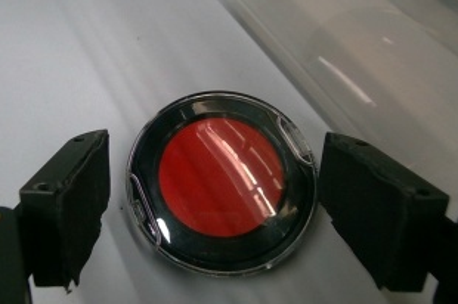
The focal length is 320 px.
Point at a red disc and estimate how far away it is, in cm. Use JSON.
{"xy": [220, 170], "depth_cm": 10.7}
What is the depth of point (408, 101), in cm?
12.5
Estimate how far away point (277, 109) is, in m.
0.114
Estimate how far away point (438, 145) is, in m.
0.117
